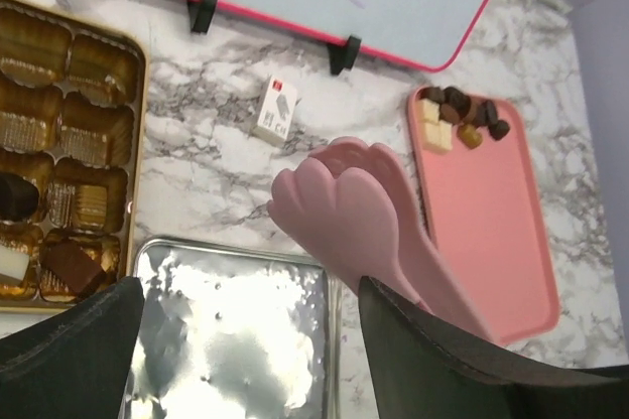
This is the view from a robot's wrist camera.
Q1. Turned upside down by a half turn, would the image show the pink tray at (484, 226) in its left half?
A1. yes

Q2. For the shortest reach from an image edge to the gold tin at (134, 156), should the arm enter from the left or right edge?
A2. left

